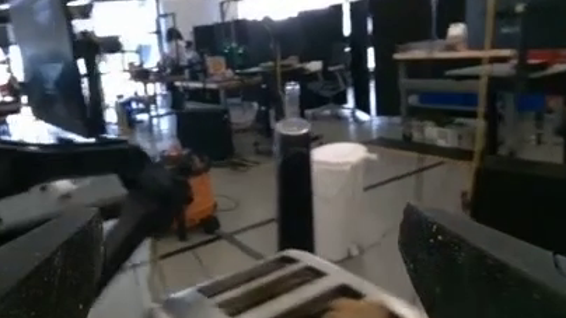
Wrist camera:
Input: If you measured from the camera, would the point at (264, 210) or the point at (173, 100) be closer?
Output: The point at (264, 210)
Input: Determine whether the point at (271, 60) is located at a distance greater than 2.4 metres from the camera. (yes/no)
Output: Yes
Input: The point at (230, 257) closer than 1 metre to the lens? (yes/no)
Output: No
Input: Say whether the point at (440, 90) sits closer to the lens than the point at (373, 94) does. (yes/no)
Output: Yes
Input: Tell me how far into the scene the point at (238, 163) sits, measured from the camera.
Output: ~4.89 metres
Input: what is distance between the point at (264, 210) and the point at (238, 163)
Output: ~1.42 metres
